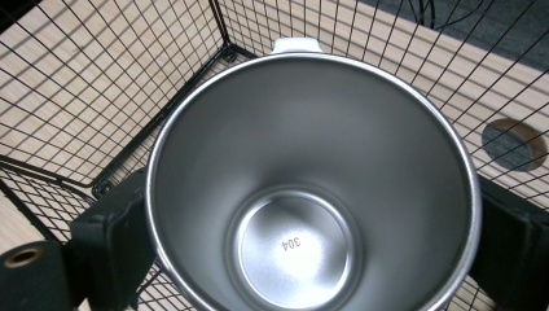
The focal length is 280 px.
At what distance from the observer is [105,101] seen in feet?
0.964

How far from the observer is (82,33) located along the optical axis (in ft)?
1.100

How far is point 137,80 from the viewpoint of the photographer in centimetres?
29.8

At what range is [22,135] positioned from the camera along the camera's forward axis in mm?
289

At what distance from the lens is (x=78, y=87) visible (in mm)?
305

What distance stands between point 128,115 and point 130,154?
0.122ft

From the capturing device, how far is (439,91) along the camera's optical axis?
0.869 feet

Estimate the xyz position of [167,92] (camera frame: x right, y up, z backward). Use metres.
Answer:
(-0.109, 0.064, -0.287)

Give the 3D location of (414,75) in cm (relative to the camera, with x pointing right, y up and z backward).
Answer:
(13.7, 7.7, -27.3)

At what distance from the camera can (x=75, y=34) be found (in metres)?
0.334

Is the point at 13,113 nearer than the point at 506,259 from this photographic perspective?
No

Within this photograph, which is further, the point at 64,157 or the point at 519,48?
the point at 519,48

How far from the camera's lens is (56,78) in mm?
310

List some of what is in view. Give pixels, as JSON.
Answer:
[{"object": "small white handle", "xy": [297, 43]}, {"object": "stainless steel cup", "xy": [304, 161]}]

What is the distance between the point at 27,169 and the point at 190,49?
19.0 centimetres

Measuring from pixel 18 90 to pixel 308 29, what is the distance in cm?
32.8

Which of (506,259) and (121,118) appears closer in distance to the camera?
(506,259)

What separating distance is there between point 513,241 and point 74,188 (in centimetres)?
28.4
